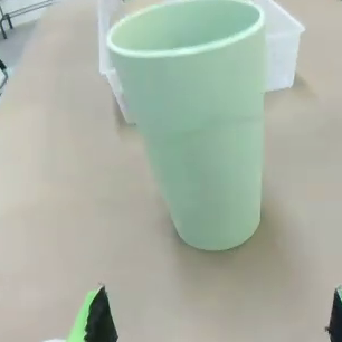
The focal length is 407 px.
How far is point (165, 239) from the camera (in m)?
0.305
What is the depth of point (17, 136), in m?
0.446
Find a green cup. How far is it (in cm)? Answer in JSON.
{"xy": [196, 121], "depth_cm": 20.5}
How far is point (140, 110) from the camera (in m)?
0.210
